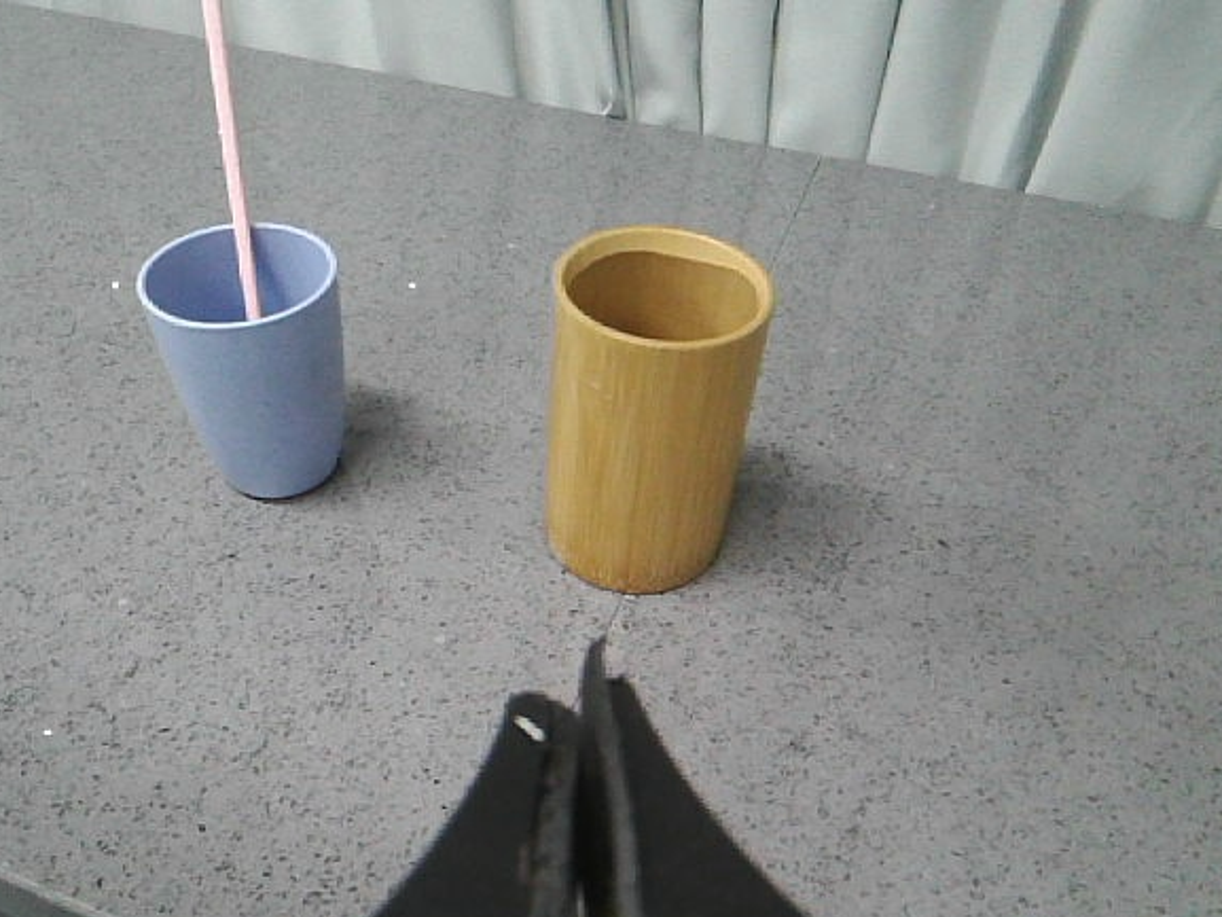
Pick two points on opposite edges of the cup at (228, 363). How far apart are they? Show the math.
True size ≈ 6.9 cm
Endpoints: (168, 368), (341, 354)
Size in the image = √((341 − 168)² + (368 − 354)²) = 174 px
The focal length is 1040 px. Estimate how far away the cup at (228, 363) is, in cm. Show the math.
Distance = focal length × true size / size in the image = 1040 × 6.9 / 174 = 41.2 cm
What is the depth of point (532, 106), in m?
0.80
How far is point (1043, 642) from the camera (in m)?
0.43
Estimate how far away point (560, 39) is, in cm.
77.7
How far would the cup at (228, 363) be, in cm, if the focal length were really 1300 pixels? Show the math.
Distance = focal length × true size / size in the image = 1300 × 6.9 / 174 = 51.6 cm
